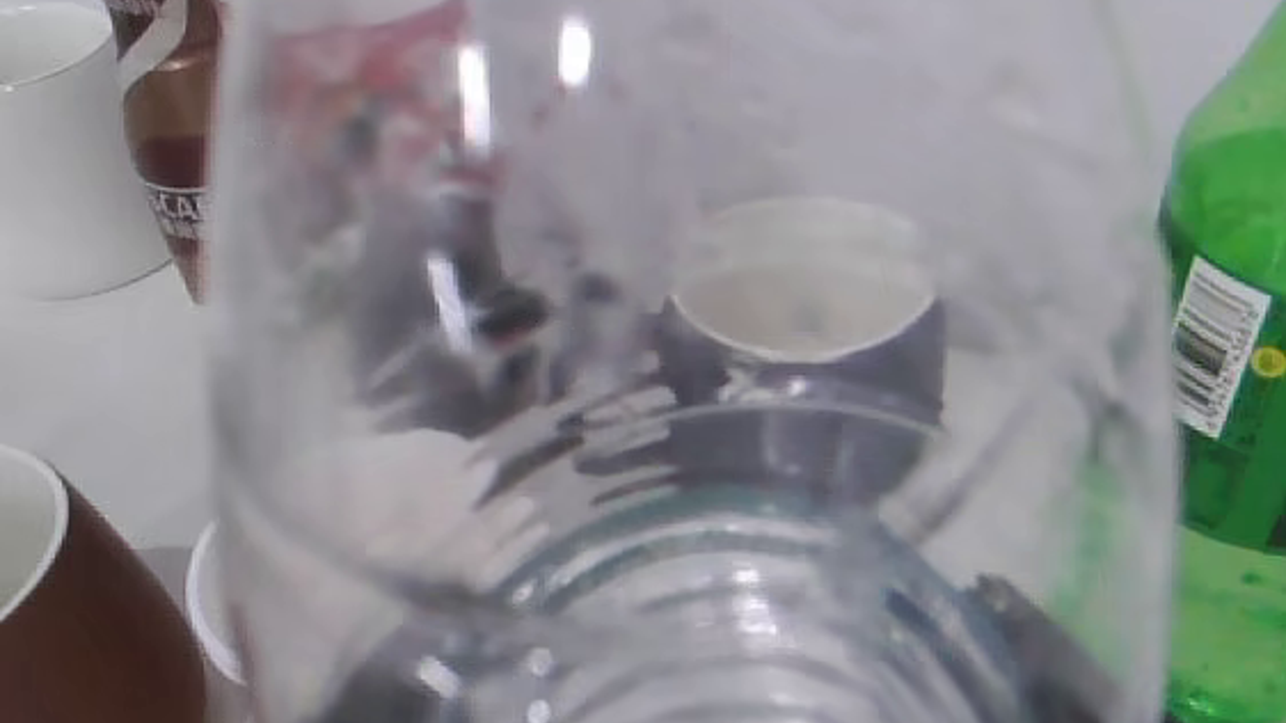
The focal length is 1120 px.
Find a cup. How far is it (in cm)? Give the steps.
Pixel: (78, 232)
Opposite edges: (83, 8), (83, 294)
Size in the image = 294 - 8 = 286 px
Actual size ≈ 11.2 cm
Depth = focal length * actual size / size in the image = 1120 * 11.2 / 286 = 43.9 cm
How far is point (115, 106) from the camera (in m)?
0.42
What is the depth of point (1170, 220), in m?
0.21
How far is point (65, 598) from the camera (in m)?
0.24
